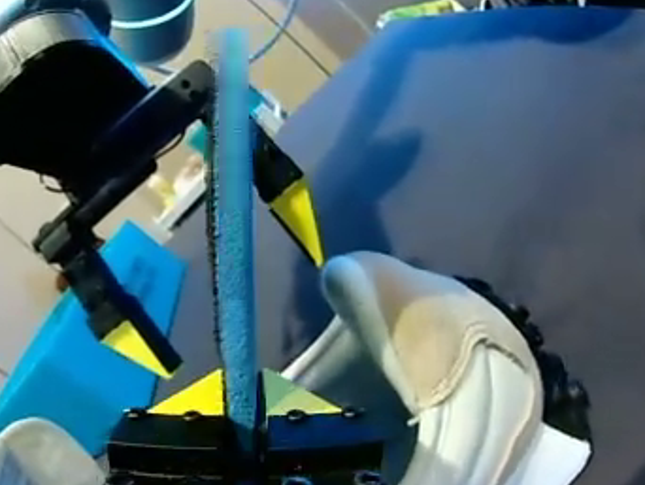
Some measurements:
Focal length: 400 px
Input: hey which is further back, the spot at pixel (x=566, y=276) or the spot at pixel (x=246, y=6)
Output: The spot at pixel (x=246, y=6).
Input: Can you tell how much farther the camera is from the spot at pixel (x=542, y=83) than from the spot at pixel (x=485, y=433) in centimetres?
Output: ~20.1 cm.
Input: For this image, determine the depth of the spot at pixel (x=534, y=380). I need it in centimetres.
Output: ~10.2 cm.
